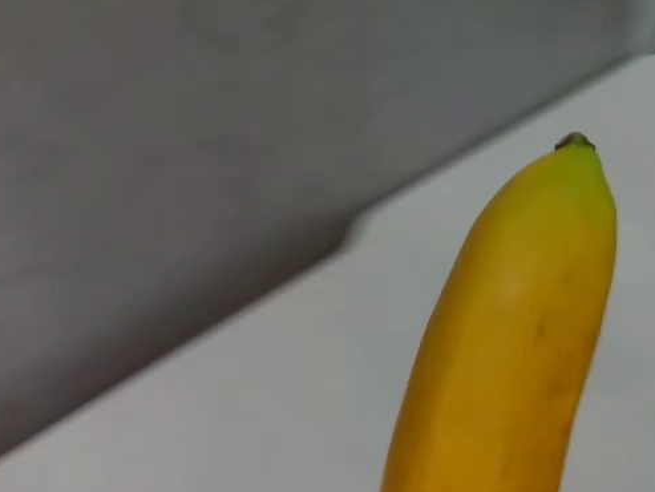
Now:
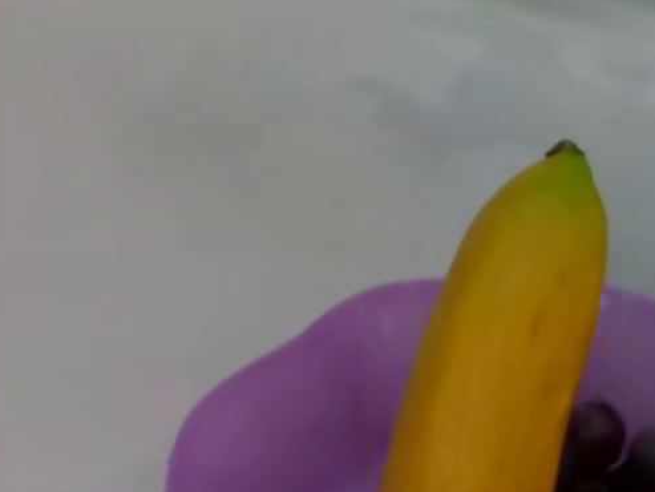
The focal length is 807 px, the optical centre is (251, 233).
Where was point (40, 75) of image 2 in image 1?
[396, 288]
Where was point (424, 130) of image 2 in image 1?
out of view
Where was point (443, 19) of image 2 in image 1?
out of view
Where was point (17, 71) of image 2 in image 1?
[378, 280]
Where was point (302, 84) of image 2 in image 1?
[612, 351]
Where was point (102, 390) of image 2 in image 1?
out of view
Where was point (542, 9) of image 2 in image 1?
out of view
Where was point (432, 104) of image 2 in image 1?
out of view
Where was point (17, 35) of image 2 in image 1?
[379, 252]
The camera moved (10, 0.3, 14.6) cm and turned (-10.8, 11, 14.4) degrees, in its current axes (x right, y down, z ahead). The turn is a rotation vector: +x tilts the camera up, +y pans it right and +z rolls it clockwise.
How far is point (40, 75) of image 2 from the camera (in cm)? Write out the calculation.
Same point in image 1: (396, 288)
Lens distortion: small
Without the rotation = (396, 288) rotated by (10.8, -11, -14.4) degrees = (231, 119)
Shift in x = 231 - 40 = 191 px
Pixels from centre = 231 - 251 = -20 px
Depth = (focal length * move right - pixels from centre * move ahead) / shift = (807 * 10 - (-20) * 14.6) / 191 = (8070 - (-292)) / 191 = 8362 / 191 = 43.8 cm
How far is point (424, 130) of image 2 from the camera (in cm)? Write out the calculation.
Same point in image 1: out of view, so can't triangulate
Depth: about 37.2 cm
